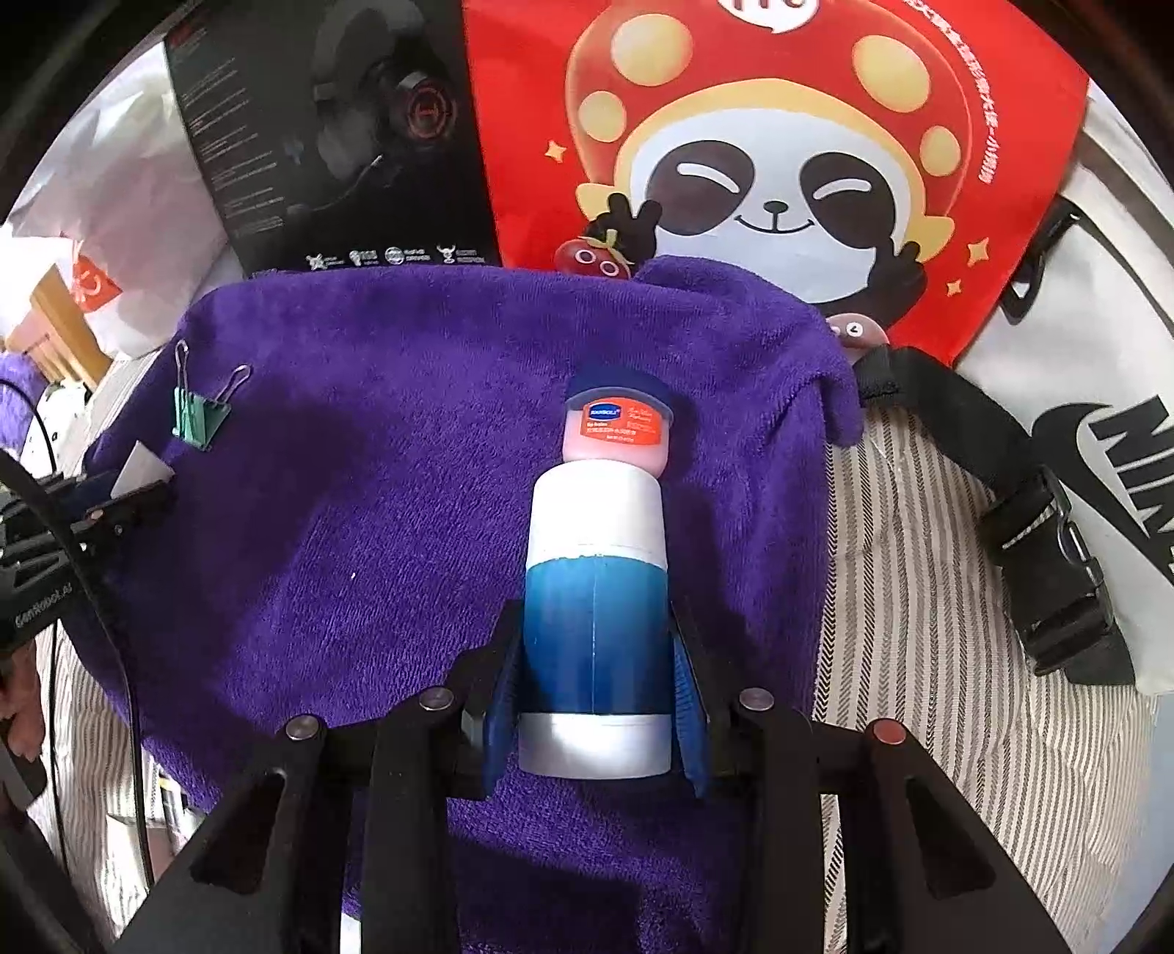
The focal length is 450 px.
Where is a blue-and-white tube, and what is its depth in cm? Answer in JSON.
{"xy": [596, 667], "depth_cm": 8.8}
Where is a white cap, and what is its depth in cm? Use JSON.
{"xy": [593, 508], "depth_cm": 10.5}
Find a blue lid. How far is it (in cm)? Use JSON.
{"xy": [596, 376], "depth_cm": 14.9}
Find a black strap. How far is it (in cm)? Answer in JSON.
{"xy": [902, 376], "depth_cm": 14.9}
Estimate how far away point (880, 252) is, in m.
0.130
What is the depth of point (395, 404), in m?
0.167
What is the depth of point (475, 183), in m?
0.163
